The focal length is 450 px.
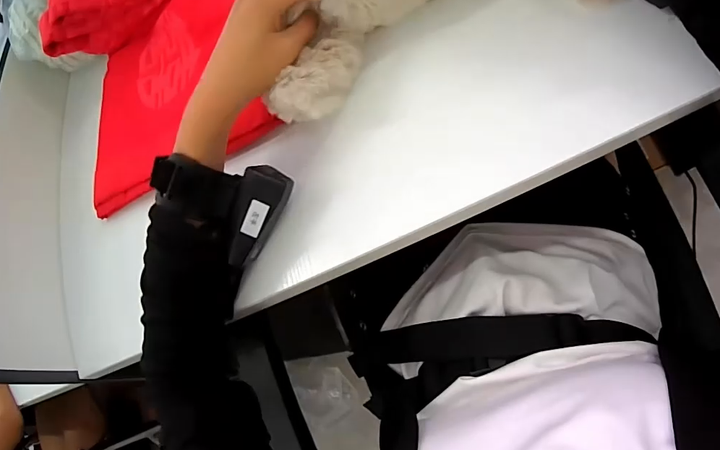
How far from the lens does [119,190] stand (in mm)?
404

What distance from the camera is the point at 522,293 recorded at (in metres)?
0.310

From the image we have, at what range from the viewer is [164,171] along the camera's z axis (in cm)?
27.2

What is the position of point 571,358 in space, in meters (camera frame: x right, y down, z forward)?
(0.141, 0.096, 0.273)

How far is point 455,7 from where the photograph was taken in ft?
0.948

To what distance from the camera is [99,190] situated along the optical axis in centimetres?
41.8

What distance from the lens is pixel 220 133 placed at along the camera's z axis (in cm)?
28.0

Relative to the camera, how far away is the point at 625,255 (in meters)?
0.341

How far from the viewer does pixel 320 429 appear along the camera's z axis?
102.2cm

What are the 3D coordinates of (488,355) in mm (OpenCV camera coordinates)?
(89, 95, 303)

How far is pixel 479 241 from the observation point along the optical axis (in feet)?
1.169

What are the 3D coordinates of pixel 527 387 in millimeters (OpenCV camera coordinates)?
(99, 103, 250)
